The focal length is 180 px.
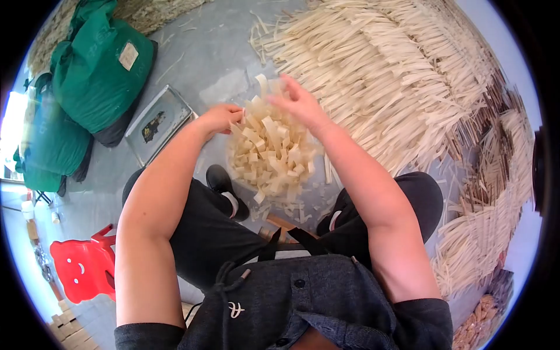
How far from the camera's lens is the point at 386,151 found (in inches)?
26.50

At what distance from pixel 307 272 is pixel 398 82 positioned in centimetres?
79.0

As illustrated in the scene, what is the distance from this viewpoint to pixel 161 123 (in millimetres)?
637

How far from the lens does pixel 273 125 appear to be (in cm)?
33.7

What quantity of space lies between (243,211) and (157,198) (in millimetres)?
489

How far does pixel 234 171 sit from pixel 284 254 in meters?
0.202

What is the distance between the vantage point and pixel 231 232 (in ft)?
1.148

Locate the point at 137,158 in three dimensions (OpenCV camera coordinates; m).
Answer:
(-0.606, -0.061, 0.620)

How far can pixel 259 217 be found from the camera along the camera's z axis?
710 mm

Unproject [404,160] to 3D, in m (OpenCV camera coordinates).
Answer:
(0.597, -0.050, 0.659)

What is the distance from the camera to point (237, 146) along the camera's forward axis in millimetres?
398

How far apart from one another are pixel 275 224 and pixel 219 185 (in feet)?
0.882

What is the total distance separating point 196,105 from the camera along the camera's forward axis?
761 millimetres

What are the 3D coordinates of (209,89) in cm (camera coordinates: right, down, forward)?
(-31.2, -39.5, 75.7)

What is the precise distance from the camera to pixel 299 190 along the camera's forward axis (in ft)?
1.144

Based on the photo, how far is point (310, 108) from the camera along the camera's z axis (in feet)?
1.001
